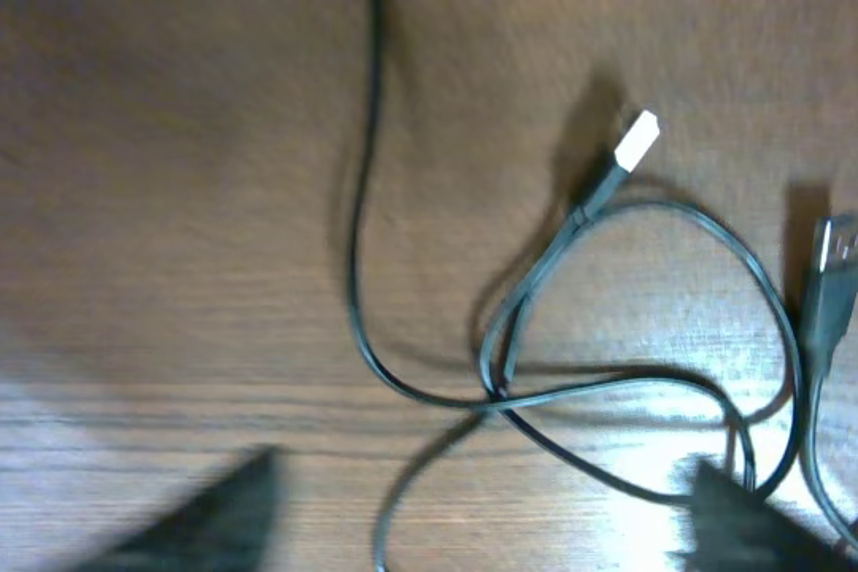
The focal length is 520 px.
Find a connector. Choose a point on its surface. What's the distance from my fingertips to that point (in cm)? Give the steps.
Where the fingertips would meet: pixel (486, 473), depth ~ 9.5 cm
Connector: pixel (836, 264), depth ~ 14.5 cm
Forward = object depth - fingertip depth = 14.5 - 9.5 = 5.0 cm
Right of the fingertips ~ 9.9 cm
Down from the fingertips ~ -4.0 cm
Distance = sqrt(forward**2 + right**2 + down**2) = sqrt(5.0**2 + 9.9**2 + (-4.0)**2) = 11.8 cm
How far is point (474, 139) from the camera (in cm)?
14.6
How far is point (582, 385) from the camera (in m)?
0.166
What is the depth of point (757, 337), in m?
0.159
